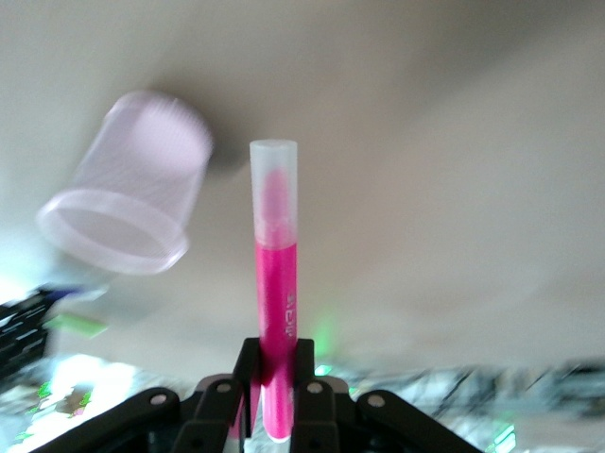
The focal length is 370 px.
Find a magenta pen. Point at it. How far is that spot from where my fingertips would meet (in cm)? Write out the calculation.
Where the fingertips would meet: at (280, 360), depth ≈ 16.4 cm
Magenta pen: at (271, 156), depth ≈ 11.1 cm
Ahead = object depth - fingertip depth = 11.1 - 16.4 = -5.3 cm
Right of the fingertips ≈ 0.1 cm
Down from the fingertips ≈ -8.1 cm
Straight-line distance = √(ahead² + right² + down²) = √((-5.3)² + 0.1² + (-8.1)²) = 9.7 cm
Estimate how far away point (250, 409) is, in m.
0.128
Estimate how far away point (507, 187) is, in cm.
29.7
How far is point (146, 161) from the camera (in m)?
0.225
